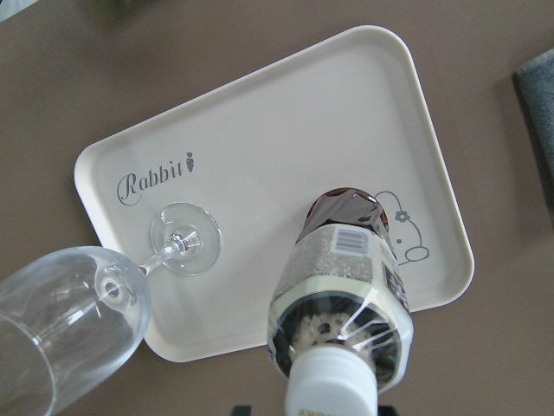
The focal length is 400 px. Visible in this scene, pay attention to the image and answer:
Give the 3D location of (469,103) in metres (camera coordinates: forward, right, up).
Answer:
(0.286, 0.137, 0.074)

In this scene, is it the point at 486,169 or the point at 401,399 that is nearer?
the point at 486,169

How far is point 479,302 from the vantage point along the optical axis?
12.45 inches

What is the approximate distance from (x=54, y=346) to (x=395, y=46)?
27.7cm

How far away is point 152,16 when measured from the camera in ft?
1.065

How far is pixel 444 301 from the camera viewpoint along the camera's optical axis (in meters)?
0.315

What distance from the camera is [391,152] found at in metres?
0.305

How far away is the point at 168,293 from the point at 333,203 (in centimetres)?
19.8

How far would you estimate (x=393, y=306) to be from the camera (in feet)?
0.550

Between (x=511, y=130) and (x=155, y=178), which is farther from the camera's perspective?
(x=155, y=178)

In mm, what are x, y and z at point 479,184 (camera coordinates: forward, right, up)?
(297, 149, 17)

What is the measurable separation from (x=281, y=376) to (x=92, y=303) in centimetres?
22.5

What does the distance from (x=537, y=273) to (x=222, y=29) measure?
0.306 m

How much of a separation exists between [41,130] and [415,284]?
1.186ft

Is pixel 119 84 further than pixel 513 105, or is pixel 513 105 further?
pixel 119 84

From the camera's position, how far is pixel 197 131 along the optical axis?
33.7cm

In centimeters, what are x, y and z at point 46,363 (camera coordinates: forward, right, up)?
(17.5, -10.2, -6.9)

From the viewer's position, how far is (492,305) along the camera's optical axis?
31.5 cm

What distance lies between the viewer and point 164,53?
0.329m

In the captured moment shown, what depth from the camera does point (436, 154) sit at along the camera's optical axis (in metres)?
0.294

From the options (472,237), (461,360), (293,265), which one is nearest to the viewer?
(293,265)

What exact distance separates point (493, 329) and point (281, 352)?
8.97 inches

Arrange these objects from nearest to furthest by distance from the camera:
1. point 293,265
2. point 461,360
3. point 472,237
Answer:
point 293,265 → point 472,237 → point 461,360
